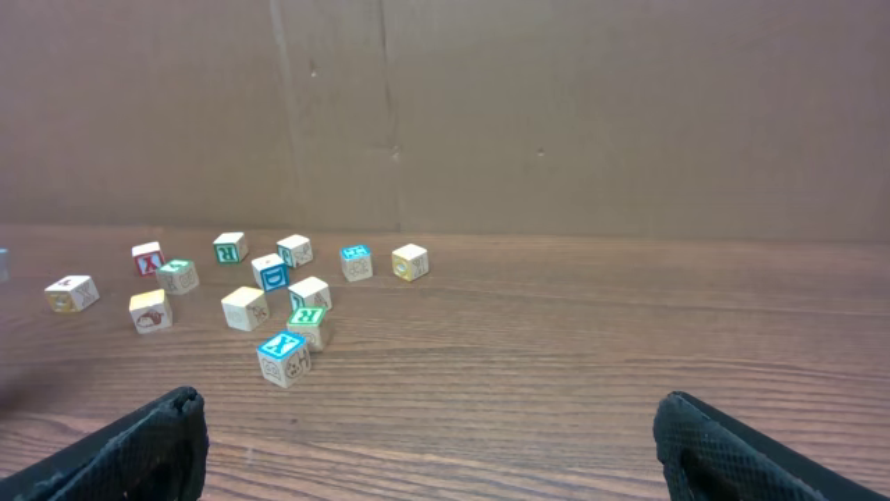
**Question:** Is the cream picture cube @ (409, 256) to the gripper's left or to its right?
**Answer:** Left.

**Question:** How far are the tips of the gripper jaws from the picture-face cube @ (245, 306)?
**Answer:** About 38.8 centimetres.

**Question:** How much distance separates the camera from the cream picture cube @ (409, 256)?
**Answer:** About 51.4 centimetres.

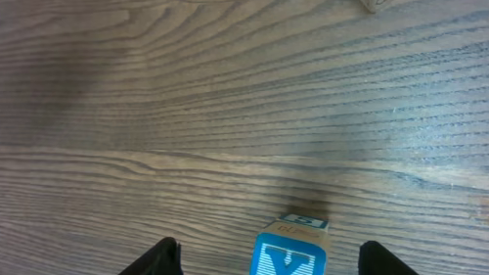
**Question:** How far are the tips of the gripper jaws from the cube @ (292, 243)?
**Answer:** About 3.4 centimetres.

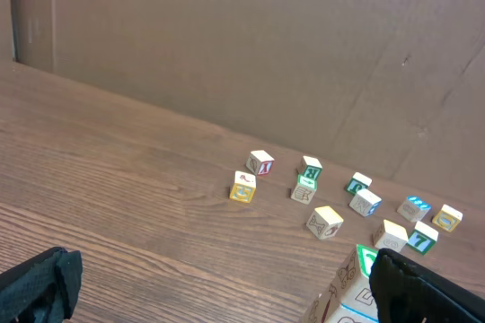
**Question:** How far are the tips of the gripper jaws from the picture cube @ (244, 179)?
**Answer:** About 31.5 centimetres.

